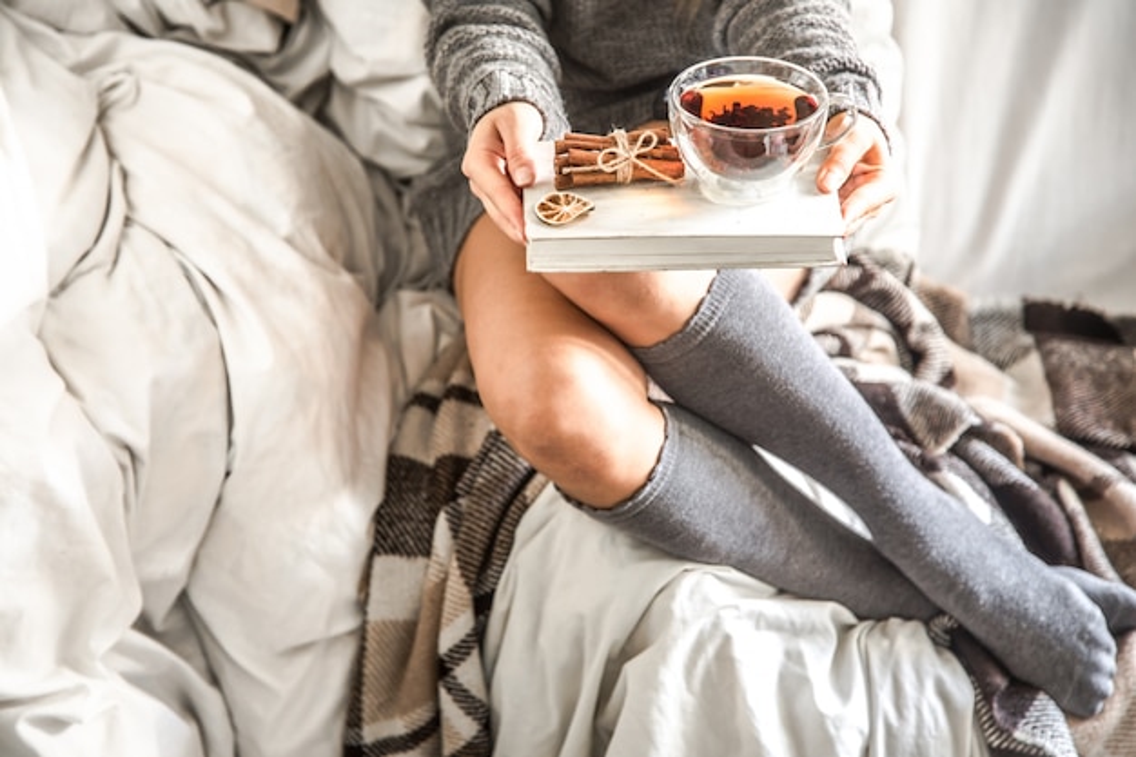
I'm trying to figure out if the white book @ 686,227 or the grey knee-high sock @ 879,485 is closer to the camera. Which?
=> the white book
I'm trying to figure out if the point at 1095,97 or the point at 521,331 is closer to the camera. Which?
=> the point at 521,331
I'm trying to figure out if the glass cup of tea or the point at 759,460 is closer to the camera. Which?
=> the glass cup of tea
Tell me the distance between the grey knee-high sock @ 879,485 and the glass cup of tea @ 750,124.
=> ~0.34 metres
Camera-to-point at 561,369 range?
=> ~1.32 metres
